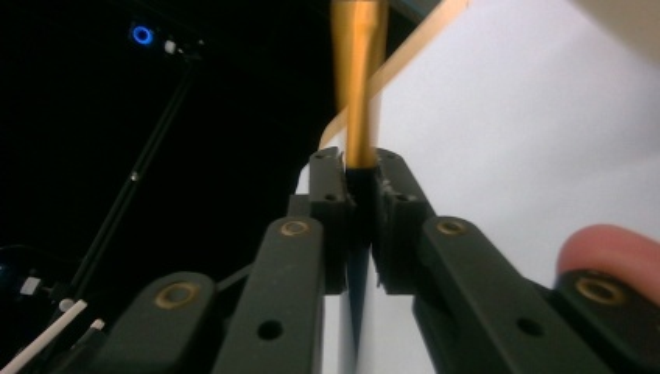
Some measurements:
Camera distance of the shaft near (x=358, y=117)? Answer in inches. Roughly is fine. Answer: 4
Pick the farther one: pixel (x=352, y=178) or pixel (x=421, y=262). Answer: pixel (x=352, y=178)
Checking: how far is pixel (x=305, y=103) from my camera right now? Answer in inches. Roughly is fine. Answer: 57
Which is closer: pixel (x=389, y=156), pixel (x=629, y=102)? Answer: pixel (x=389, y=156)
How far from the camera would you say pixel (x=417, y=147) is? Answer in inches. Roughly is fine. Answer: 12
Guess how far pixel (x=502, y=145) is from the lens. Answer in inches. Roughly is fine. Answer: 8
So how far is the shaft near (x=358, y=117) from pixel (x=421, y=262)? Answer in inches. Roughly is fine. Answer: 2
